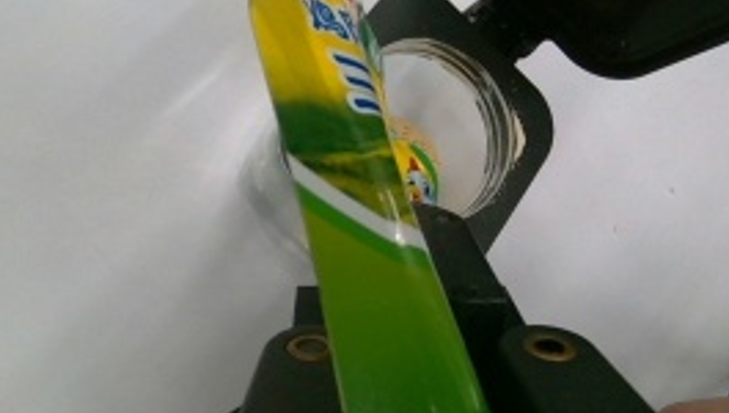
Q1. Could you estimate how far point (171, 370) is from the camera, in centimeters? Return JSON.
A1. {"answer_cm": 22.3}

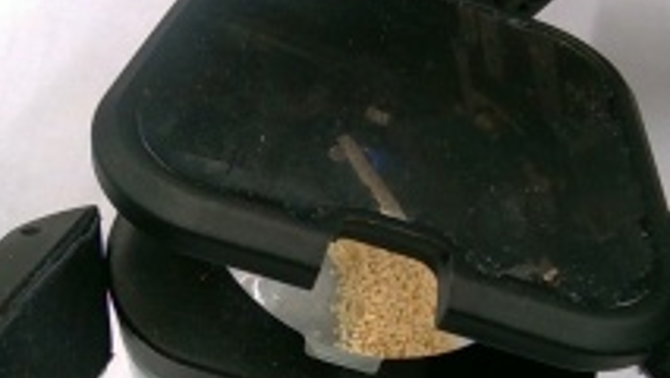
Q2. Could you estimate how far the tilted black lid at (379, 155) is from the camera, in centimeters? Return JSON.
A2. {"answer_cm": 8.2}

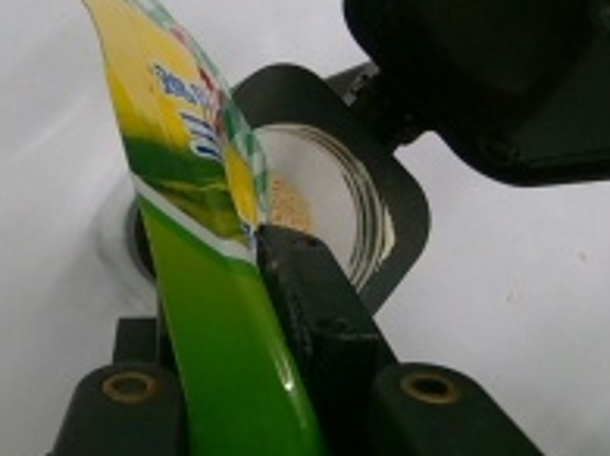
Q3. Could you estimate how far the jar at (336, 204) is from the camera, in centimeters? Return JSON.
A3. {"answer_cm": 21.1}

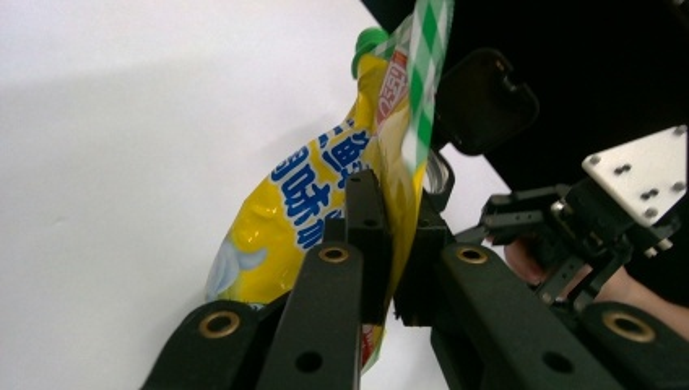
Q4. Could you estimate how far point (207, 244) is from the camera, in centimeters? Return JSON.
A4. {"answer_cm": 22.7}

